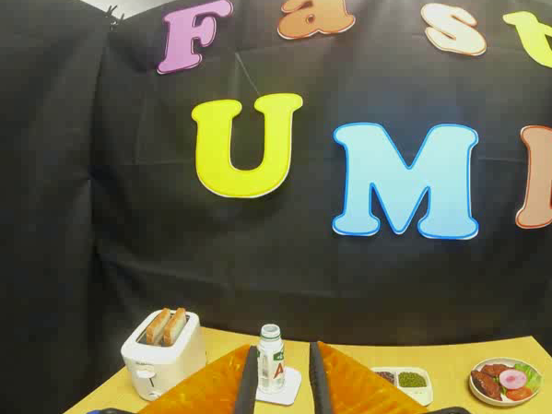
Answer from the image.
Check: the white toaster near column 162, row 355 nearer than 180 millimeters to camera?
no

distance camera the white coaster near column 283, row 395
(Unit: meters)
~0.493 meters

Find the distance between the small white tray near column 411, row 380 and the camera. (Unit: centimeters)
~50.7 centimeters

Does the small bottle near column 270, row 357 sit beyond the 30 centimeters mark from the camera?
yes

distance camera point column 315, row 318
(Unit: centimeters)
~70.9 centimeters

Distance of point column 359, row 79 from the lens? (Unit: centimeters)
~63.6 centimeters

